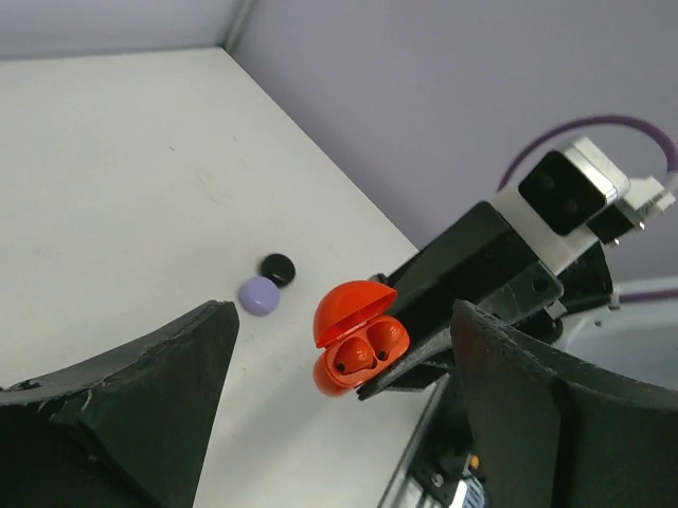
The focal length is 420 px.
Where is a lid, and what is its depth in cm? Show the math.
Pixel: (352, 304)
Endpoints: (313, 329), (384, 284)
Apparent size = sqrt((384 - 313)^2 + (329 - 284)^2) = 84 px
True size ≈ 3.7 cm
Distance = focal length * true size / apparent size = 420 * 3.7 / 84 = 18.5 cm
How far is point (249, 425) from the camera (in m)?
0.433
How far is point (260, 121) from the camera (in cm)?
73.9
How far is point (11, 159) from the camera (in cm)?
45.0
